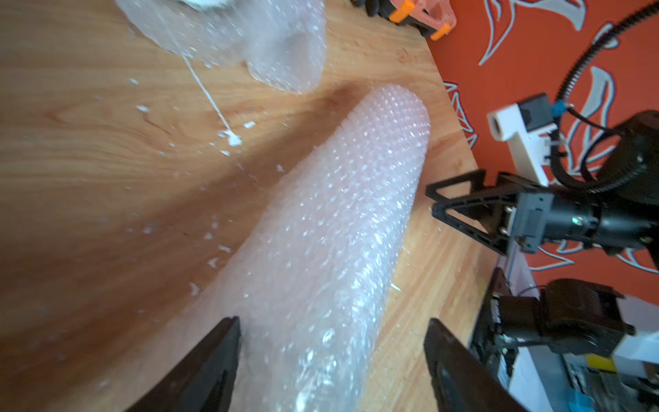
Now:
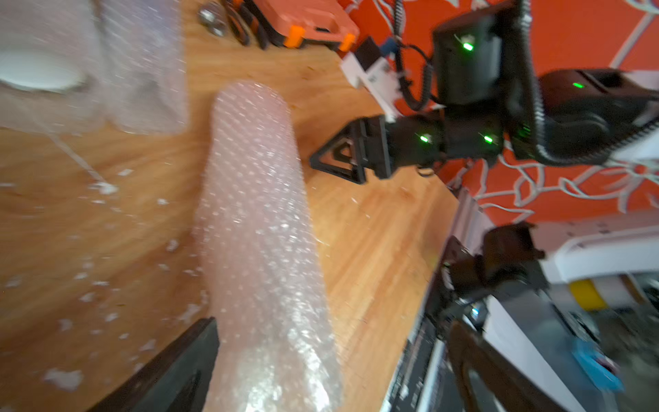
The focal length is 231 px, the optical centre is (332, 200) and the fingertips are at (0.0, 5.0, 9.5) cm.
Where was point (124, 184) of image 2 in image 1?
[247, 138]
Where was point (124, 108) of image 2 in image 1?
[265, 50]
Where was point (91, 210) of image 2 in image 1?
[219, 162]
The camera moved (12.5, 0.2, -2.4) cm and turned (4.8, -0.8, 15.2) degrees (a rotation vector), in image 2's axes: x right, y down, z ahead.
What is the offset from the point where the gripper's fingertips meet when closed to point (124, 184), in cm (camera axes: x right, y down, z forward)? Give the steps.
Match in image 1: (247, 138)
Lens distortion: small
With the camera's turn undone = (247, 138) rotated by (-4.8, 0.8, -15.2) degrees = (241, 182)
Disparity in x = 241 − 124 = 117 px
Pixels from centre = 241 − 332 = -91 px
Depth = (focal length × move right − pixels from centre × move ahead) ÷ disparity = (231 × 12.5 − (-91) × (-2.4)) ÷ 117 = (2887.5 − 218.4) ÷ 117 = 2669.1 ÷ 117 = 22.8 cm
Right of the camera ≈ -20.7 cm
Down from the camera ≈ -1.5 cm
Offset = (right, down, depth) − fingertips = (-20.7, -1.5, 22.8) − (0.0, 5.0, 9.5) = (-20.7, -6.5, 13.3) cm
Would closing now pinch that exact spot? no
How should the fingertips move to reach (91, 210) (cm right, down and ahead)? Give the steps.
Match in image 1: (219, 162)
Lens distortion: small
With the camera's turn undone = (219, 162) rotated by (-4.8, 0.8, -15.2) degrees = (220, 212)
Disparity in x = 220 − 91 = 129 px
Pixels from centre = 220 − 332 = -112 px
Depth = (focal length × move right − pixels from centre × move ahead) ÷ disparity = (231 × 12.5 − (-112) × (-2.4)) ÷ 129 = (2887.5 − 268.8) ÷ 129 = 2618.7 ÷ 129 = 20.3 cm
Right of the camera = (x − centre x) × depth ÷ focal length = (91 − 332) × 20.3 ÷ 231 = -21.2 cm
Down from the camera = (y − centre y) × depth ÷ focal length = (210 − 200) × 20.3 ÷ 231 = 0.9 cm
Offset = (right, down, depth) − fingertips = (-21.2, 0.9, 20.3) − (0.0, 5.0, 9.5) = (-21.2, -4.1, 10.8) cm
Would closing now pinch that exact spot? no
